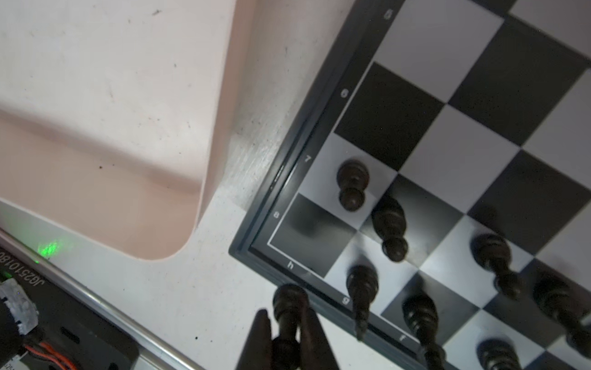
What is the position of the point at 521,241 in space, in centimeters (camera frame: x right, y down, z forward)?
(8.0, 1.8, 11.5)

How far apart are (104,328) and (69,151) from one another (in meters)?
0.112

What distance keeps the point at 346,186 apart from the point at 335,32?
0.058 m

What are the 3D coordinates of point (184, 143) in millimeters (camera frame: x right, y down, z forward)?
(-55, -19, 147)

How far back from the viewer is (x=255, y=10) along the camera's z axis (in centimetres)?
11.9

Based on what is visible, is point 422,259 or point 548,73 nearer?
point 548,73

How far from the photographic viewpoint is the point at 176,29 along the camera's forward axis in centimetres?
12.7

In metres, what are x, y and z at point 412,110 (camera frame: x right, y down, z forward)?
(0.040, -0.024, 0.105)

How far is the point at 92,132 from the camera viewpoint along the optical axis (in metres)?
0.156

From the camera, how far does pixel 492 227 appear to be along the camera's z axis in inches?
4.52

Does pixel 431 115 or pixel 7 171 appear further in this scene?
pixel 7 171

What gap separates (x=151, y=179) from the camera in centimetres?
15.8

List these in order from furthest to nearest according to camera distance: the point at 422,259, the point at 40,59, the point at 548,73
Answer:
the point at 40,59
the point at 422,259
the point at 548,73

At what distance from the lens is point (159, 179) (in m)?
0.157

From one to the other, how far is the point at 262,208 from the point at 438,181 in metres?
0.068

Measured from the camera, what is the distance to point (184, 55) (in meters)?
0.131

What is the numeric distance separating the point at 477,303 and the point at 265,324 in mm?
87

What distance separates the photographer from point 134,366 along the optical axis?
8.52 inches

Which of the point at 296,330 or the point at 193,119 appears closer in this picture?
the point at 296,330

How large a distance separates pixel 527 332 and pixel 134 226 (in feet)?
0.539

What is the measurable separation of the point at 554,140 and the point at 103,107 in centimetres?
18.8

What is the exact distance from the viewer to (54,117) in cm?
15.8

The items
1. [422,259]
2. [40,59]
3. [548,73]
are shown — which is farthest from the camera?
[40,59]
